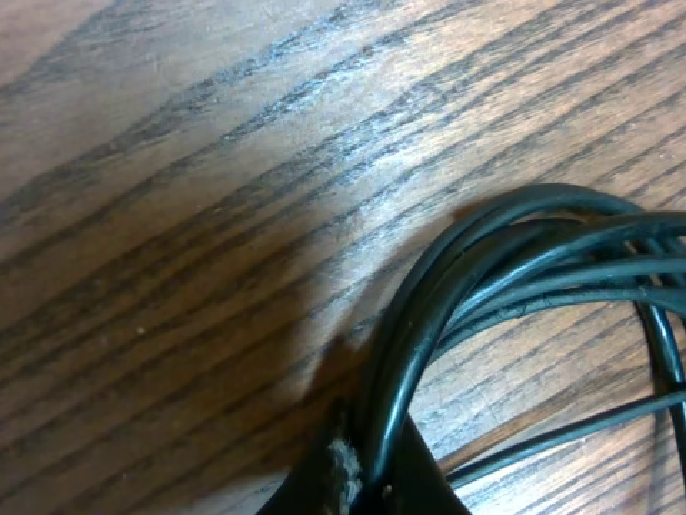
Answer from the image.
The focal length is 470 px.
The picture puts the surface at (380, 351) at a depth of 9.2cm.
The estimated depth of the surface at (289, 109) from the camera is 8.8cm.
From the viewpoint of this photo, the surface at (160, 291) is 8.8cm away.
From the look of it, the surface at (297, 211) is 9.1cm from the camera.
